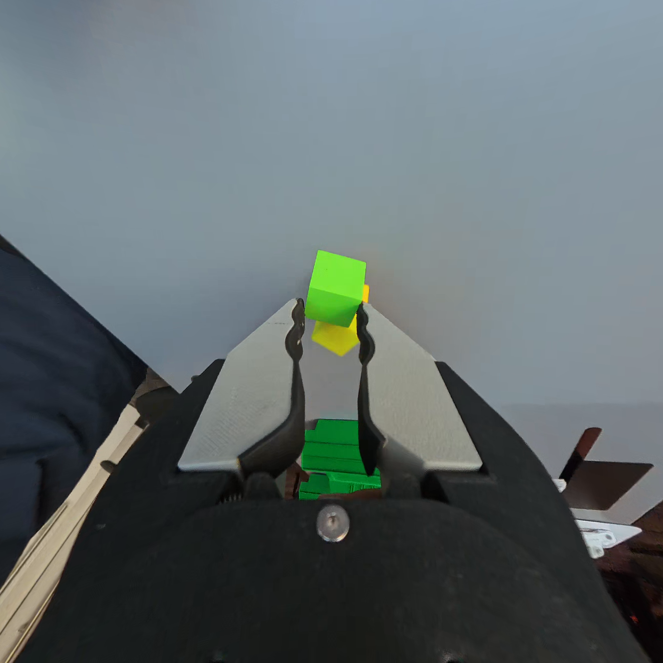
In terms of distance to the camera, between pixel x=443, y=476 and pixel x=390, y=58 the larger belongs to pixel x=390, y=58.
As far as I can tell, pixel x=655, y=25 is 12.1 cm from the camera.
In the real scene, pixel x=489, y=245 and pixel x=121, y=140 are separated by 26.6 cm, point to point.
